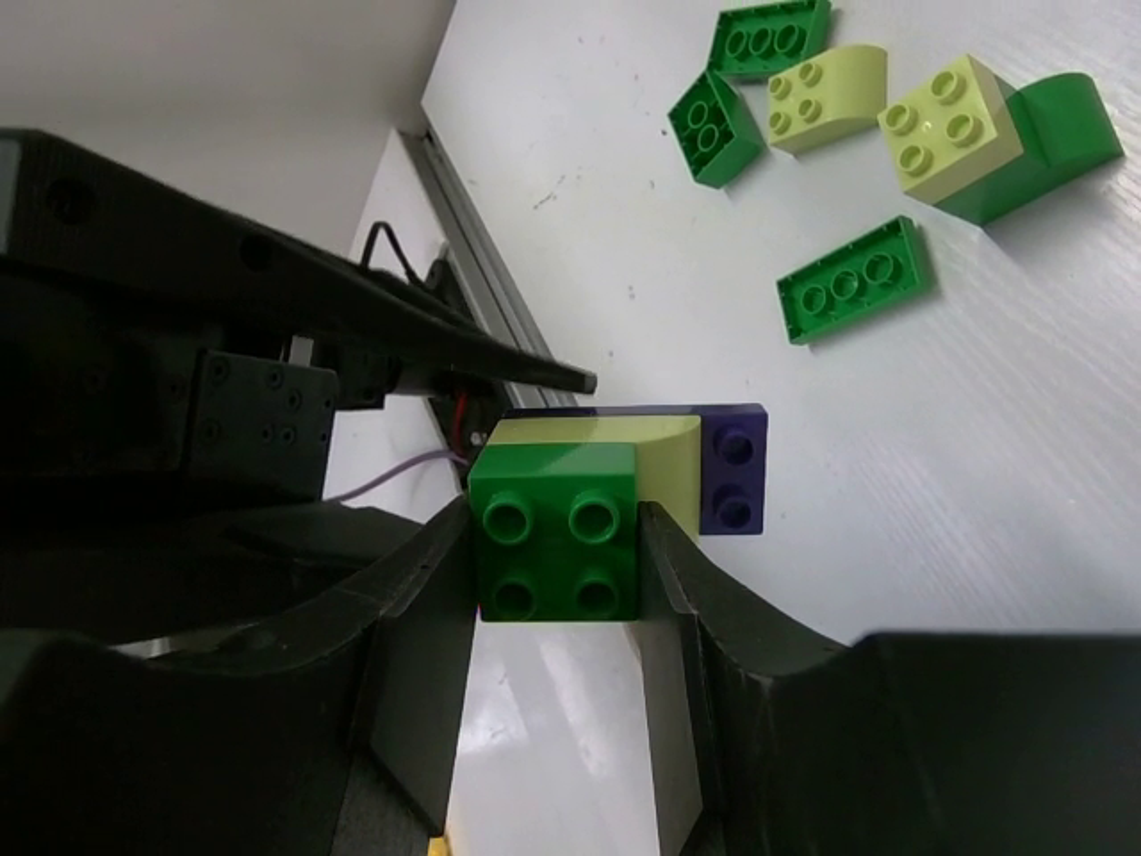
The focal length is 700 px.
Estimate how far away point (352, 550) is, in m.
0.152
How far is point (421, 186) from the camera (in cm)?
65.5
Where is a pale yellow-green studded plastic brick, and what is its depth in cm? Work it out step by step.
Location: (829, 97)
Endpoints: (813, 58), (841, 136)
Apparent size = √((841 - 813)² + (136 - 58)²) = 83 px
Physical size ≈ 3.5 cm
Depth = focal length × physical size / apparent size = 700 × 3.5 / 83 = 29.5 cm
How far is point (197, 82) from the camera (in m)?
0.615
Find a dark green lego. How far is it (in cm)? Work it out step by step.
Location: (553, 503)
Endpoints: (552, 445), (554, 620)
Apparent size = √((554 - 552)² + (620 - 445)²) = 175 px
Physical size ≈ 3.4 cm
Depth = focal length × physical size / apparent size = 700 × 3.4 / 175 = 13.6 cm
